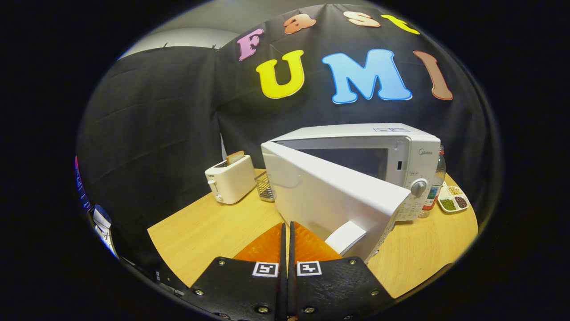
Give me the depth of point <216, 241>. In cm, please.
about 33.2 cm
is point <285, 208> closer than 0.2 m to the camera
nope
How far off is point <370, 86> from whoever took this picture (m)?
about 0.449 m
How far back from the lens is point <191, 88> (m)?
about 0.731 m
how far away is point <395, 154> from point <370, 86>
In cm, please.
about 43.1 cm
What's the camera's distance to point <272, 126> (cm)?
about 78.9 cm
